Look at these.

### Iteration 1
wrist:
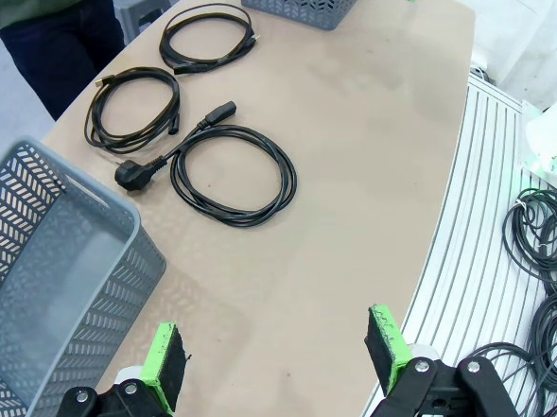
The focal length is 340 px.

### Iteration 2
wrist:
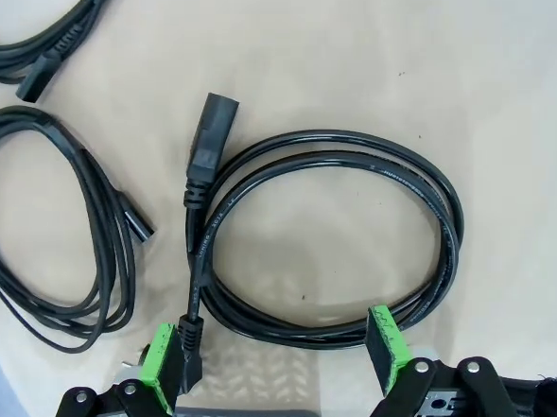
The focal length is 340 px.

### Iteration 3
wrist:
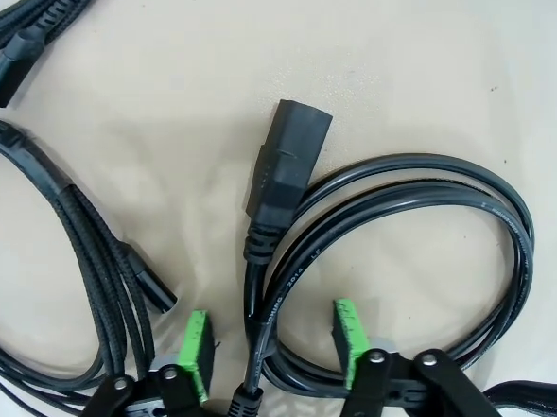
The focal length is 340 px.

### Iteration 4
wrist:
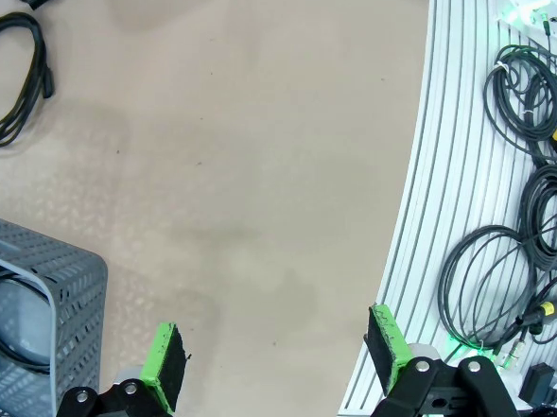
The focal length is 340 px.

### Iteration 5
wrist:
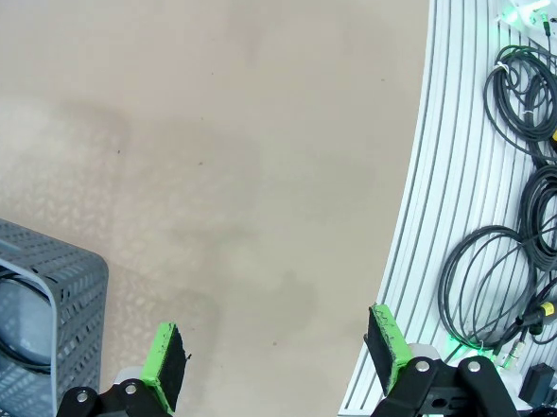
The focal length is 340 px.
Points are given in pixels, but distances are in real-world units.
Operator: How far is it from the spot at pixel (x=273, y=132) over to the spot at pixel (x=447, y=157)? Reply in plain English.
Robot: The vector from the spot at pixel (x=273, y=132) to the spot at pixel (x=447, y=157) has a length of 0.325 meters.
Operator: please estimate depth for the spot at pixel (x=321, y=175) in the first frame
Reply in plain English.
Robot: The estimated depth of the spot at pixel (x=321, y=175) in the first frame from the camera is 0.445 meters.
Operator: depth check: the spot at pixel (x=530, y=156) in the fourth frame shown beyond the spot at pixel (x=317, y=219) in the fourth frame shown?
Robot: yes
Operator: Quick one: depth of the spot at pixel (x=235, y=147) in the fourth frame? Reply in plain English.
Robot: The camera's distance to the spot at pixel (x=235, y=147) in the fourth frame comes out to 0.319 meters.
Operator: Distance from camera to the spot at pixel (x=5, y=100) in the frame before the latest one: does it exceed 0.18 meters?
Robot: yes
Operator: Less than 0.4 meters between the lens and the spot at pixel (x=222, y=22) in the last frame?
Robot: yes
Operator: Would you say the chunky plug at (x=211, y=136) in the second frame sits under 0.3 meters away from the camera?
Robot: yes
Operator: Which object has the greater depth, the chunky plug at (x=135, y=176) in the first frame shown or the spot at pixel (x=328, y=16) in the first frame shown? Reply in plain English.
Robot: Between the chunky plug at (x=135, y=176) in the first frame shown and the spot at pixel (x=328, y=16) in the first frame shown, the more distant from the lens is the spot at pixel (x=328, y=16) in the first frame shown.
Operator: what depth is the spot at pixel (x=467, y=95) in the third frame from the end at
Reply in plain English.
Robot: The distance between the lens and the spot at pixel (x=467, y=95) in the third frame from the end is 0.135 meters.
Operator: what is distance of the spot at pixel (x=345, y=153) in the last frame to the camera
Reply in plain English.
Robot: The spot at pixel (x=345, y=153) in the last frame is at a depth of 0.331 meters.
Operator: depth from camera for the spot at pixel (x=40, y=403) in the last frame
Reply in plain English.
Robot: In camera coordinates, the spot at pixel (x=40, y=403) in the last frame has a depth of 0.312 meters.
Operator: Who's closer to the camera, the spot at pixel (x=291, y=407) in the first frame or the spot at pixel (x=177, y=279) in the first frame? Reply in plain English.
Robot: The nearer to the camera, of the spot at pixel (x=291, y=407) in the first frame and the spot at pixel (x=177, y=279) in the first frame, is the spot at pixel (x=291, y=407) in the first frame.
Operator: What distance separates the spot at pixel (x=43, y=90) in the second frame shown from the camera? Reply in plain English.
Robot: The spot at pixel (x=43, y=90) in the second frame shown lies at roughly 0.173 meters from the camera.
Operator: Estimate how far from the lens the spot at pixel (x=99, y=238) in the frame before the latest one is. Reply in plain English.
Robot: The spot at pixel (x=99, y=238) in the frame before the latest one appears at a camera distance of 0.311 meters.
